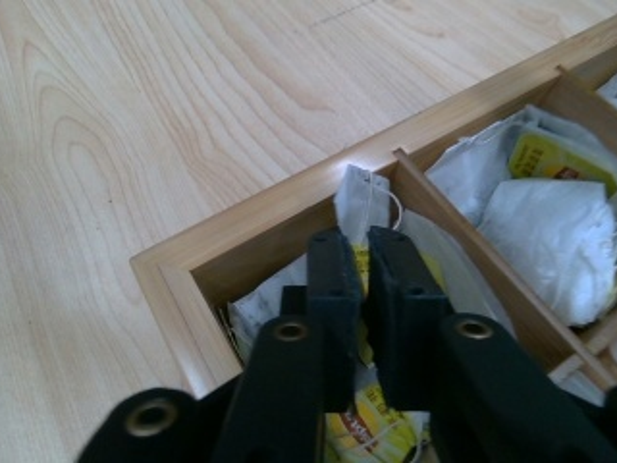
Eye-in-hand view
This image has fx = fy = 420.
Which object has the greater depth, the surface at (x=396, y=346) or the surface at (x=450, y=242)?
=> surface at (x=450, y=242)
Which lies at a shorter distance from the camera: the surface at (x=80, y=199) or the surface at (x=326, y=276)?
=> surface at (x=326, y=276)
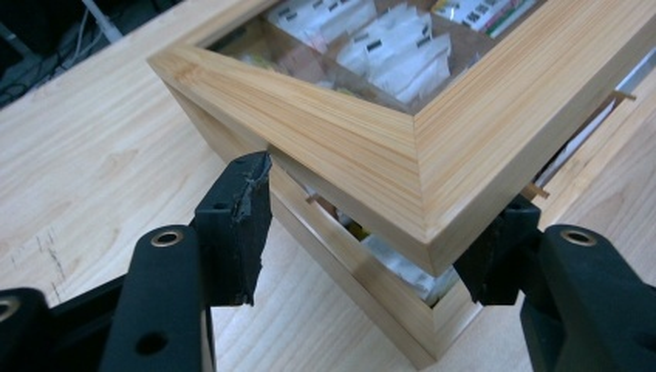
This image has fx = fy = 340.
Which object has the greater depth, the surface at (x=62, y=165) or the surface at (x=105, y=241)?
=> surface at (x=62, y=165)
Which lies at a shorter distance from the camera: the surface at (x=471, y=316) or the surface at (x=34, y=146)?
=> surface at (x=471, y=316)
